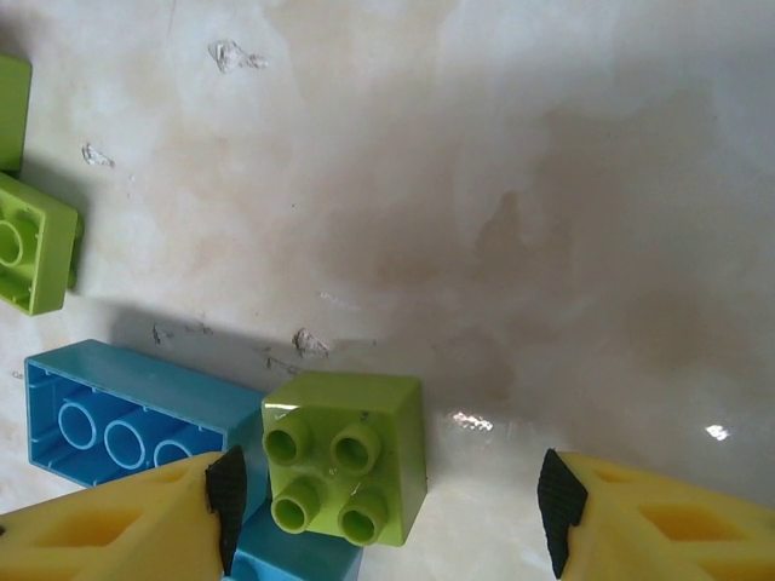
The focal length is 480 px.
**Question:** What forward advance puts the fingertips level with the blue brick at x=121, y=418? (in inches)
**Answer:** 1.0

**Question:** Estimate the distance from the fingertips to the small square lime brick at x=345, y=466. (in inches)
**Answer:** 0.4

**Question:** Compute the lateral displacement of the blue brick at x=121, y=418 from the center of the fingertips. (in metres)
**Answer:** 0.068 to the left

